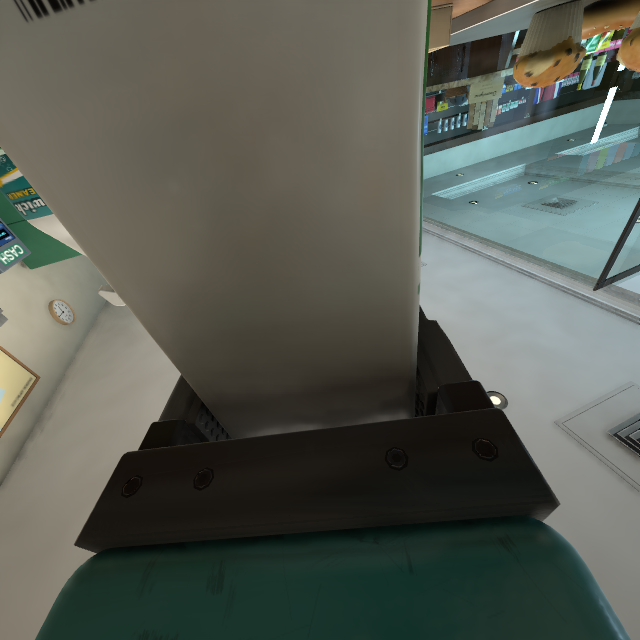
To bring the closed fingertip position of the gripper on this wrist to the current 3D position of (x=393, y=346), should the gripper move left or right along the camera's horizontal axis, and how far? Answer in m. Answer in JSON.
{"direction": "right", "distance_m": 0.021}

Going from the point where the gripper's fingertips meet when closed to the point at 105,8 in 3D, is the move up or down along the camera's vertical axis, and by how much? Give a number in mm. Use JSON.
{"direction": "up", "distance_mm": 46}

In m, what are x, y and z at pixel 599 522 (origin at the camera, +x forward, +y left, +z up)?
(1.309, -1.353, -0.980)

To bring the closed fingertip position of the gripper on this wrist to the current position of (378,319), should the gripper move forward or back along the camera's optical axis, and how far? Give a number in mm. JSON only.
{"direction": "back", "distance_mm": 67}

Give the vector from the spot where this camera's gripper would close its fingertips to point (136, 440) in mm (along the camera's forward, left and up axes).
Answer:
(1851, 1343, -875)

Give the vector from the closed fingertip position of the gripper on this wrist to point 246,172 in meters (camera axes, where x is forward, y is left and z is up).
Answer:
(-0.087, 0.010, 0.032)

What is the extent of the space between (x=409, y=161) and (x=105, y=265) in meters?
0.060

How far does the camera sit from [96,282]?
394.5 cm

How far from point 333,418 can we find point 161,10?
9.3 centimetres

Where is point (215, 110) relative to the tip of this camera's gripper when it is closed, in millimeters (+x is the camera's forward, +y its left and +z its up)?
(-92, 13, 38)

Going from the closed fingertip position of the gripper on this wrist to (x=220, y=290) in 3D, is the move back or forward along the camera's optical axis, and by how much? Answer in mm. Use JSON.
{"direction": "back", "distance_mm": 74}

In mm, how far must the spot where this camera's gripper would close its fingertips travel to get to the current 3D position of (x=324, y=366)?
58

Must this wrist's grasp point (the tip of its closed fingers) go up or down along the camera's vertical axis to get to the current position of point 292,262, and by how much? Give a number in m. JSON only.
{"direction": "up", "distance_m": 0.020}

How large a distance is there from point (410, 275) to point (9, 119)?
7.0 centimetres

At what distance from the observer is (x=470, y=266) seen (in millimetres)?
3216

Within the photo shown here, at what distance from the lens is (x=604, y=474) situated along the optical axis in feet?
4.754

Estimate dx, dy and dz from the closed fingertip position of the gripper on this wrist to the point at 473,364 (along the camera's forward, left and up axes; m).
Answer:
(2.012, -1.218, -0.345)

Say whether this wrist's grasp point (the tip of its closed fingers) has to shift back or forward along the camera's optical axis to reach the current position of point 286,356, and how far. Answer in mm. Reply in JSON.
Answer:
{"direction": "back", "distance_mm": 61}

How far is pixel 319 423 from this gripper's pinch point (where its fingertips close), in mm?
48

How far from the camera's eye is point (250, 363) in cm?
7.2
